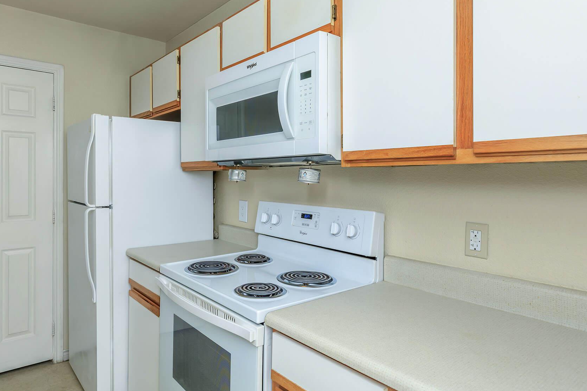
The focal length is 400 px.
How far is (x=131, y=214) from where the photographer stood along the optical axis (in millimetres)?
2205

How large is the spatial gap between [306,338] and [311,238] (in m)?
0.77

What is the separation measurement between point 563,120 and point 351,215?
0.87 meters

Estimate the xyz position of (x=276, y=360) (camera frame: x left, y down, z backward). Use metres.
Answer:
(0.06, 0.51, -1.24)

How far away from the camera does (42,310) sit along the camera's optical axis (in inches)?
104

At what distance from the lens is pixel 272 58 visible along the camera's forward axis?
5.01 ft

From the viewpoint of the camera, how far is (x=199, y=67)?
2094 mm

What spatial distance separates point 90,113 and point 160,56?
81 centimetres

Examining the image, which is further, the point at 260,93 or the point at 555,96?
the point at 260,93

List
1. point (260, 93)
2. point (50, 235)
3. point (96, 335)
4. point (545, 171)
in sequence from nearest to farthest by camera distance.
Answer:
1. point (545, 171)
2. point (260, 93)
3. point (96, 335)
4. point (50, 235)

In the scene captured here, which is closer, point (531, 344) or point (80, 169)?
point (531, 344)

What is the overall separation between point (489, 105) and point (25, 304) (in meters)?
2.96

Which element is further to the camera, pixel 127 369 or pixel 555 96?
pixel 127 369

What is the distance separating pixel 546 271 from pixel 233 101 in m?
1.31

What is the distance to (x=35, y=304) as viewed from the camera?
103 inches

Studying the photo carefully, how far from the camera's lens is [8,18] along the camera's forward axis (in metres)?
2.44

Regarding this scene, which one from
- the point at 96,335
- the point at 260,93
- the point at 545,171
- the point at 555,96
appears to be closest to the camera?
the point at 555,96

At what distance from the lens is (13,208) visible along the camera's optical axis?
8.21 feet

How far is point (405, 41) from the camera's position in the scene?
1.22m

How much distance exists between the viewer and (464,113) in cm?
111

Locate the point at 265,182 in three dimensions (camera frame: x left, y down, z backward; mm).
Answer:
(172, -79, -2313)

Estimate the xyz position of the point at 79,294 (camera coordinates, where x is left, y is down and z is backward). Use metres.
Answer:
(1.34, 0.61, -2.36)

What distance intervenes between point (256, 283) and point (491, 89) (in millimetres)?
1027
